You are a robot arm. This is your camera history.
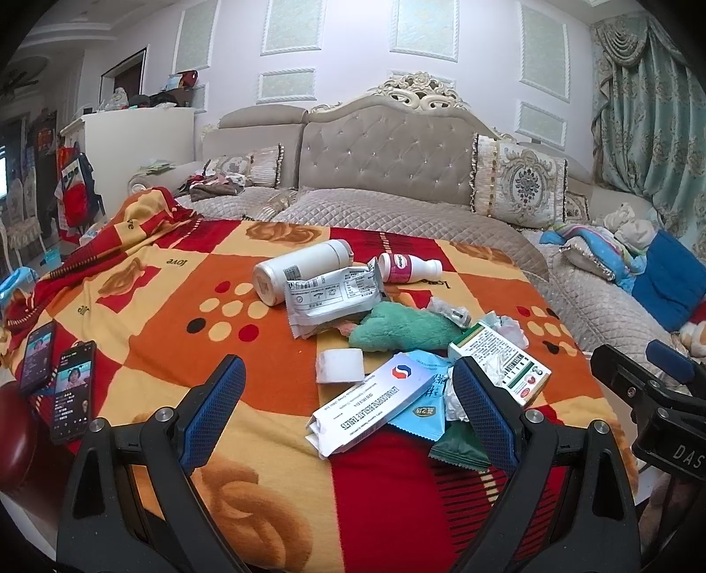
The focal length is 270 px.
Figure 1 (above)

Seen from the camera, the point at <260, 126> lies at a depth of 1631 mm.
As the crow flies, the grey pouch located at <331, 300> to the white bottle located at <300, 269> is 94 mm.
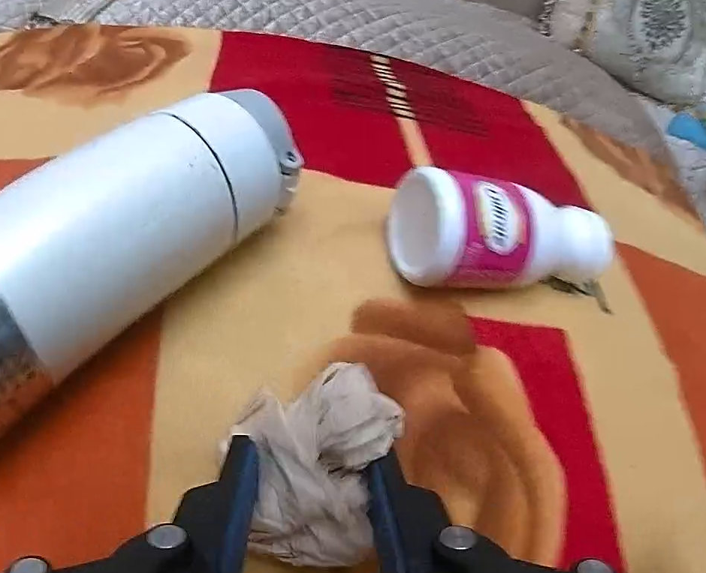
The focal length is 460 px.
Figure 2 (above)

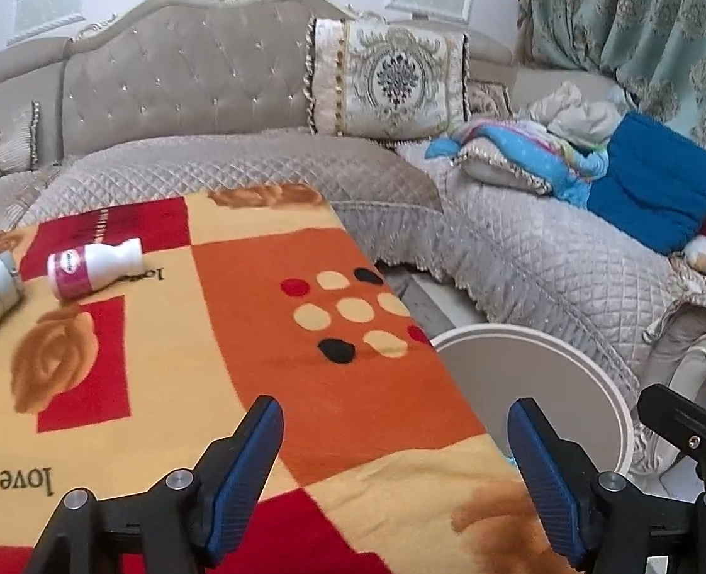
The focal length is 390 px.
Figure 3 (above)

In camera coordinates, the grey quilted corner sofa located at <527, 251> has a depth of 899 mm.
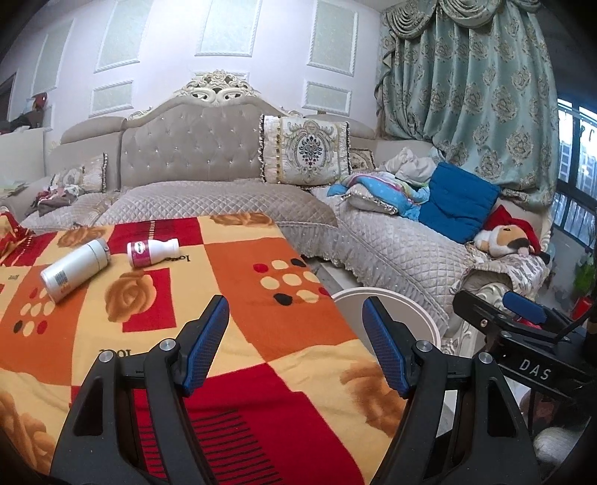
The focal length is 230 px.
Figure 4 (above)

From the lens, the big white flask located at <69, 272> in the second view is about 109 mm away.
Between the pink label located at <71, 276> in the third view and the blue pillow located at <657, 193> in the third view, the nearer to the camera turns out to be the pink label.
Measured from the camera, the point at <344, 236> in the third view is 479 mm away.
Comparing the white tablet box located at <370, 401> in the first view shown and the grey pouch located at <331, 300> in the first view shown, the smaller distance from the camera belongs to the white tablet box.
